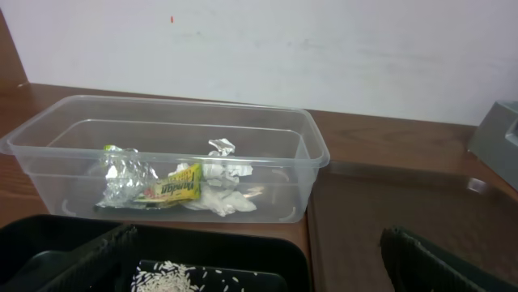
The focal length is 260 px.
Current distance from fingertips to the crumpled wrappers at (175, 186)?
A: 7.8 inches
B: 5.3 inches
A
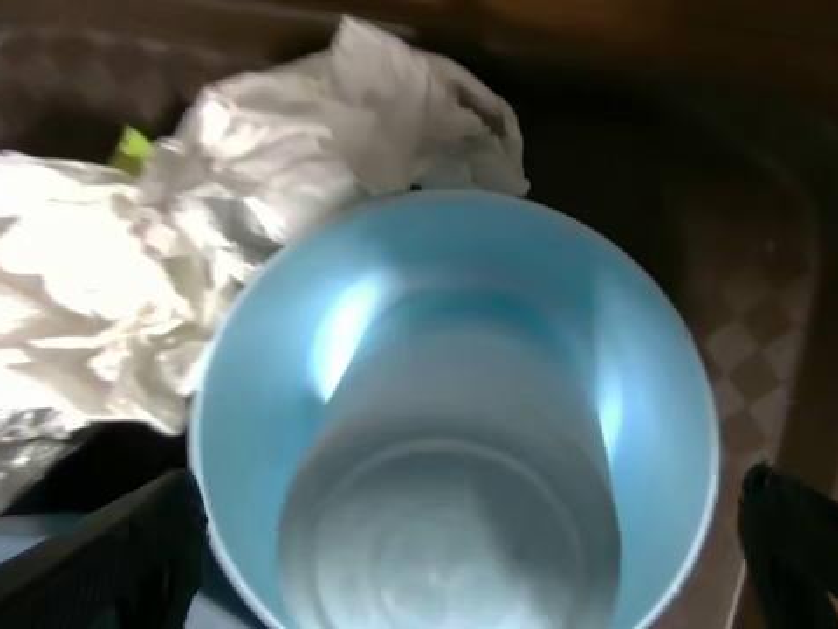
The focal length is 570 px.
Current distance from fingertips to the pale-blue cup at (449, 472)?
0.6 inches
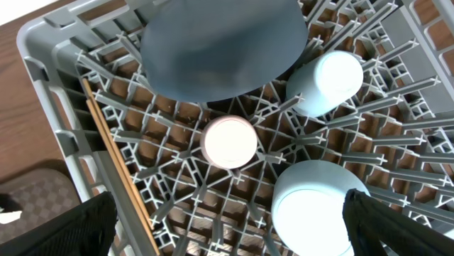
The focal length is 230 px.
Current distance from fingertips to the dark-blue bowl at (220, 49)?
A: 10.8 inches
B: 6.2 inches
B
